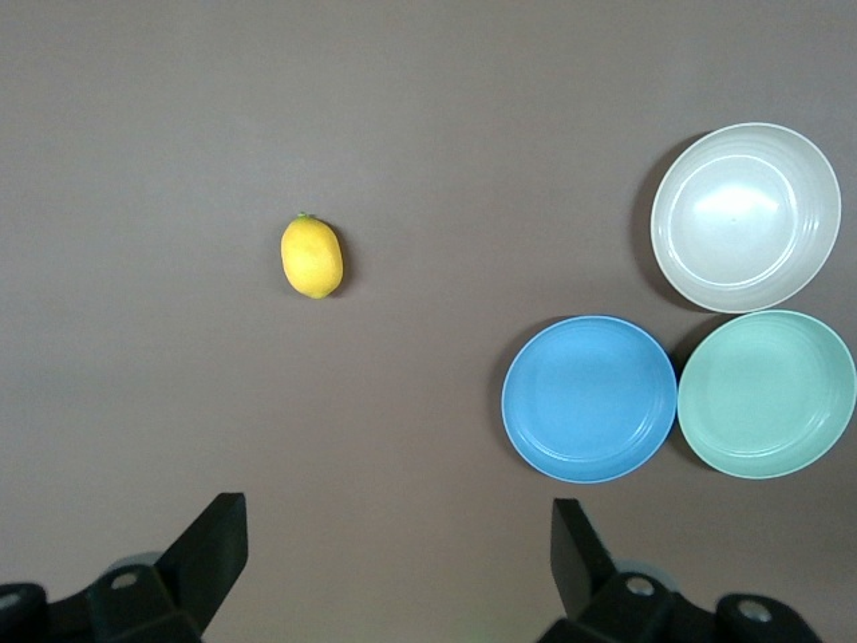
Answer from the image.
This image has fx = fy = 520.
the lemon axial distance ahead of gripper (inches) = 15.0
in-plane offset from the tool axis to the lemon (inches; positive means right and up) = -4.5, 4.2
